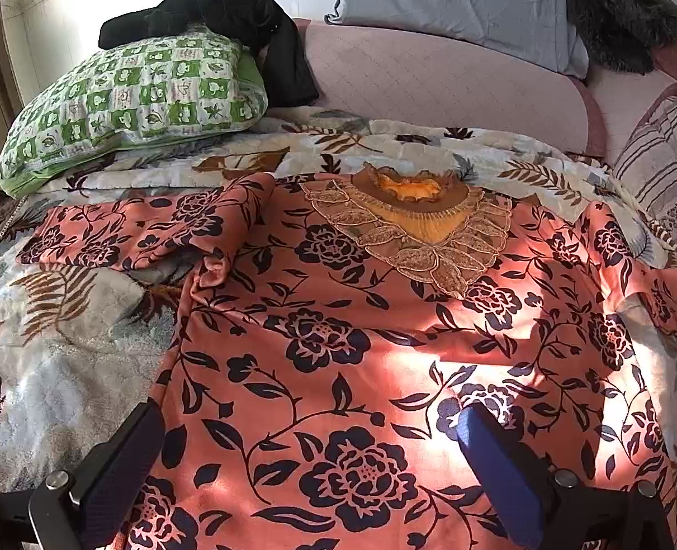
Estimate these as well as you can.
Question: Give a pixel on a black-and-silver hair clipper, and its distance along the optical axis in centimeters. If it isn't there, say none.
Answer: none

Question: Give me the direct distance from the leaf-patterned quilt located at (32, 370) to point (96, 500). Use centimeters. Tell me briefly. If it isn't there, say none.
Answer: 26.6 cm

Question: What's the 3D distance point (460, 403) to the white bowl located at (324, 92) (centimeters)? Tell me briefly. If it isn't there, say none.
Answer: none

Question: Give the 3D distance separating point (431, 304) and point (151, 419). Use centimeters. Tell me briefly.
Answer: About 25.4 cm.

